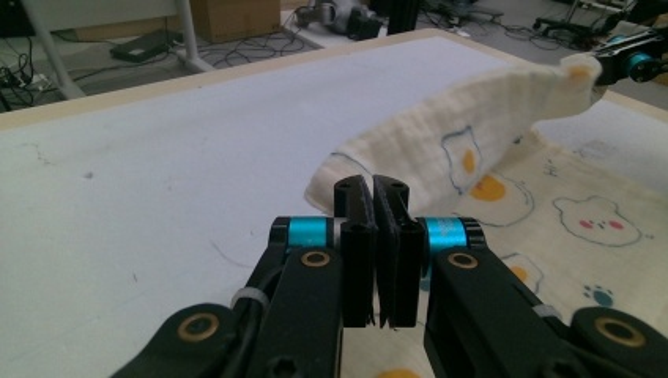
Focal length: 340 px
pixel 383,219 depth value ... 8.6 cm.
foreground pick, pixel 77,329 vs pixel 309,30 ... Pixel 77,329.
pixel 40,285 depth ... 17.3 cm.
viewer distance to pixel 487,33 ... 287.4 cm.
